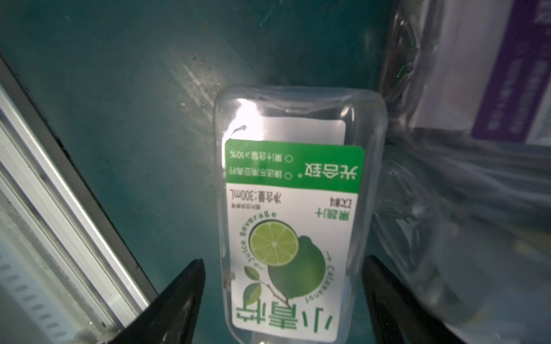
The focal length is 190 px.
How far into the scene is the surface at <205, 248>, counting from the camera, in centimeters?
approximately 14.4 cm

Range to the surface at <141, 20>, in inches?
approximately 4.1 in

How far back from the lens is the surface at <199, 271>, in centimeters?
approximately 9.4 cm

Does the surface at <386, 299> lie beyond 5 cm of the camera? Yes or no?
yes

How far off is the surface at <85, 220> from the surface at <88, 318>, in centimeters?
approximately 9.6 cm

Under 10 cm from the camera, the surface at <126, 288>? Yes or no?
no

